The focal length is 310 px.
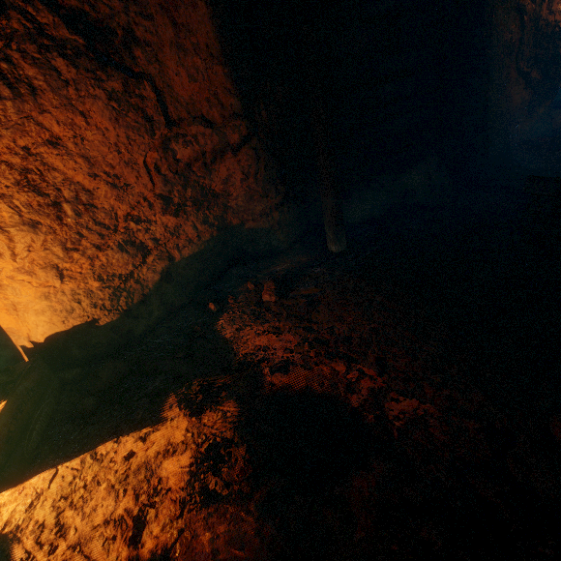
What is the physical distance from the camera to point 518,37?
5.71m

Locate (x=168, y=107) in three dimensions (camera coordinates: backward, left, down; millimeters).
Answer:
(-3557, 1283, -1984)

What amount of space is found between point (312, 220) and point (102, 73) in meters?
3.56

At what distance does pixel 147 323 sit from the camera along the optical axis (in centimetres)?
407

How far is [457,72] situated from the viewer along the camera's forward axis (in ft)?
15.2

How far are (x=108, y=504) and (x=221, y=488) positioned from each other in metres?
0.88

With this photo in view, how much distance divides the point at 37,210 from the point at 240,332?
251 centimetres

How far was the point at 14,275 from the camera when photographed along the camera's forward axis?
3270 millimetres

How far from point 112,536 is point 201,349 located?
181 cm

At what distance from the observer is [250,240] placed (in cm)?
509

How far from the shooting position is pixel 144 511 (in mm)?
2106

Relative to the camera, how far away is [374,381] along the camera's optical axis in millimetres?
2758

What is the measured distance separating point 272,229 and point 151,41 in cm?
275

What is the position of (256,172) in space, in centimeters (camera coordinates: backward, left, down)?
(-438, 33, -153)

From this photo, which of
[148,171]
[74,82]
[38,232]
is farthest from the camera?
[148,171]

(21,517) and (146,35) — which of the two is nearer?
(21,517)

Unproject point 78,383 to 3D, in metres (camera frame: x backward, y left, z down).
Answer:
(-3.41, 2.22, 1.14)

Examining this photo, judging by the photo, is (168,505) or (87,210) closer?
(168,505)

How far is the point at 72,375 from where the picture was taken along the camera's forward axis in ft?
11.2

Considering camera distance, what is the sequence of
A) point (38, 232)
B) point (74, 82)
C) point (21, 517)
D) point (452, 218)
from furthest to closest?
point (452, 218) > point (38, 232) > point (74, 82) > point (21, 517)

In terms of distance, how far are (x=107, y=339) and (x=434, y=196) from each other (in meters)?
5.51

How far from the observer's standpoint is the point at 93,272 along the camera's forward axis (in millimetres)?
3641

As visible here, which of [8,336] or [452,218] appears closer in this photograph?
[8,336]
